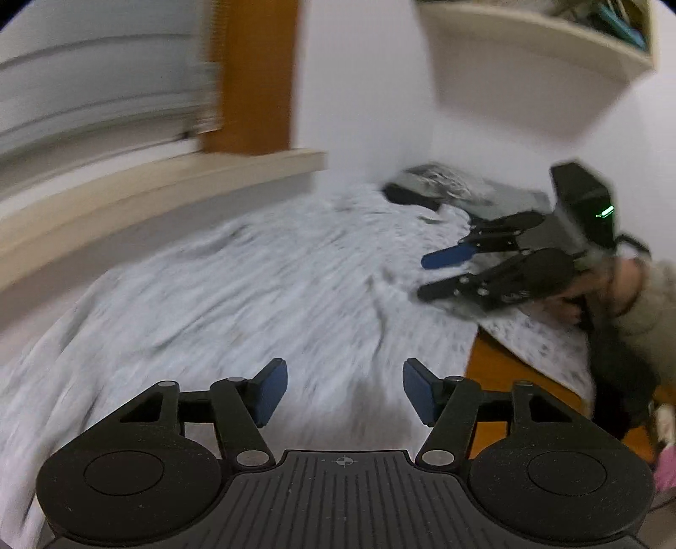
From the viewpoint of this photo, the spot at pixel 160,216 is twenty-eight centimetres away.
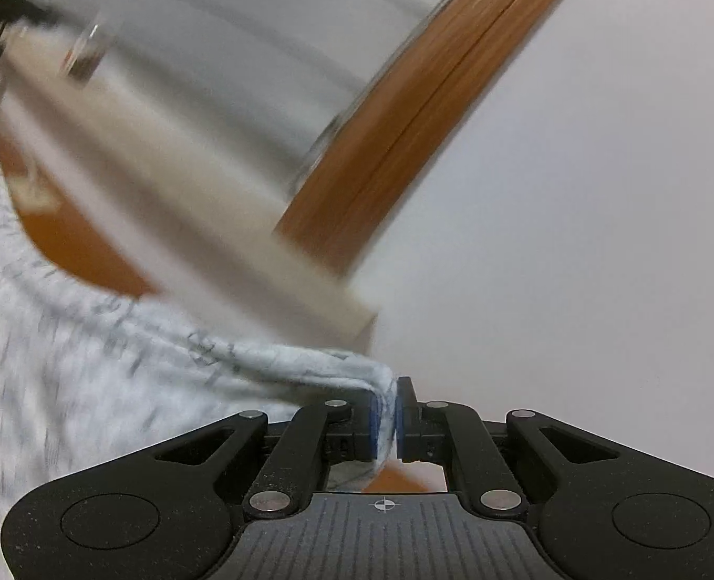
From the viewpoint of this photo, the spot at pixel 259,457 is eight centimetres away.
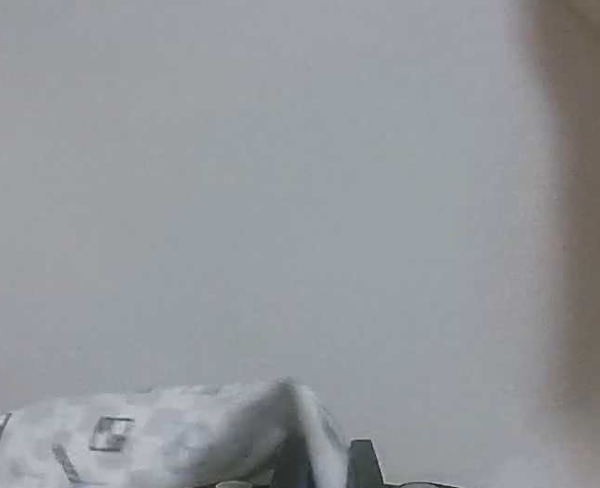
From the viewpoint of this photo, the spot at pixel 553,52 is forty-two centimetres away.
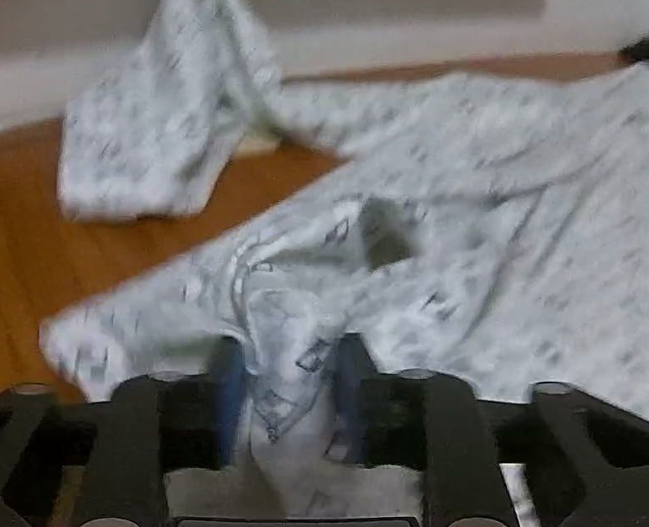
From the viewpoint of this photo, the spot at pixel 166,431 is nine centimetres away.
